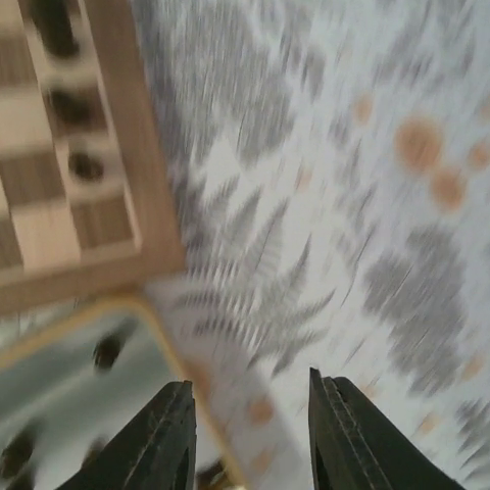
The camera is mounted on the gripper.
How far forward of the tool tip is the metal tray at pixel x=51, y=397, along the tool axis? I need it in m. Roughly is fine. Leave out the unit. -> 0.12
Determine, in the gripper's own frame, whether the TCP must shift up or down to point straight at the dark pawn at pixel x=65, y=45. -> up
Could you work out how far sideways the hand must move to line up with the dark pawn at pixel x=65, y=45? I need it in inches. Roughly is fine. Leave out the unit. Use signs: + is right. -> -4
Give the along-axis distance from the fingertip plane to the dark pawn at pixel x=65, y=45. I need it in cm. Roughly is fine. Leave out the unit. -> 18
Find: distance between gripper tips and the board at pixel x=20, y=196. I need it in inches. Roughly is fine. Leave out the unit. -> 8
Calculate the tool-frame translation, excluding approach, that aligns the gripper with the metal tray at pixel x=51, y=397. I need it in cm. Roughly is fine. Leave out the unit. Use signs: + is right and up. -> [-13, -12]
